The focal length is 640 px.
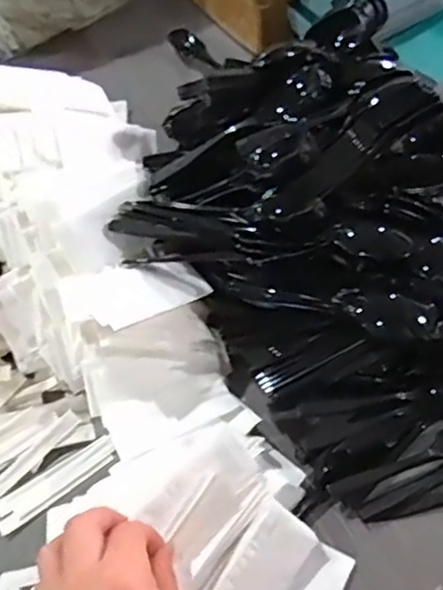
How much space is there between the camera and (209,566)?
419 millimetres

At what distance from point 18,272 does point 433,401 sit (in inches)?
13.41

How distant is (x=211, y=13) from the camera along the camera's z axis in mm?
766

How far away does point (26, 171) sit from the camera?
0.520 meters

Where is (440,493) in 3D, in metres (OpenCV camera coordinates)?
(0.163, 0.148, 0.459)

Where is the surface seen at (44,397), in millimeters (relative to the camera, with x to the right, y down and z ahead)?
(-142, 84, 533)

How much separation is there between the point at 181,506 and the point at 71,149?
0.300 m

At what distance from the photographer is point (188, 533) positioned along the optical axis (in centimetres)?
41.6

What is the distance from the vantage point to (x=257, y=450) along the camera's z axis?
45.8 cm

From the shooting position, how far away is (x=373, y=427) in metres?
0.483

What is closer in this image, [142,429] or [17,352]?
[142,429]

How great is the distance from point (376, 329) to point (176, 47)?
45.8 centimetres

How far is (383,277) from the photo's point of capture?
0.458 m

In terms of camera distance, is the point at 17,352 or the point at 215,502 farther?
the point at 17,352

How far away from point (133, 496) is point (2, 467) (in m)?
0.136

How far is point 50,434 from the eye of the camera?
0.508 m

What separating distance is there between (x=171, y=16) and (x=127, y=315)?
491mm

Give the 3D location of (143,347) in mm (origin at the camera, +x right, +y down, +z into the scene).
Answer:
(-56, 39, 476)

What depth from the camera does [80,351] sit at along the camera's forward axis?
486 mm

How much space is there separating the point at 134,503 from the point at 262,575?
3.95 inches
